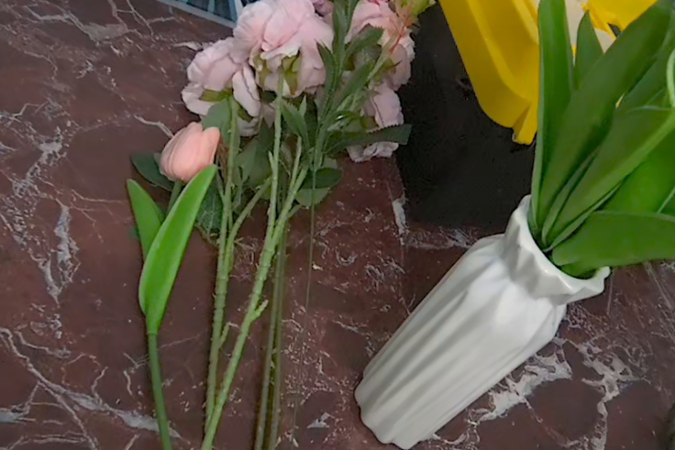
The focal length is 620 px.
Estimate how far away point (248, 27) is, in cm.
43.6
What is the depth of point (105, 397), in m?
0.350
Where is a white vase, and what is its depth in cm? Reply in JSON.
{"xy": [487, 317], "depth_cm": 30.6}
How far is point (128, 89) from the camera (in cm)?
48.9
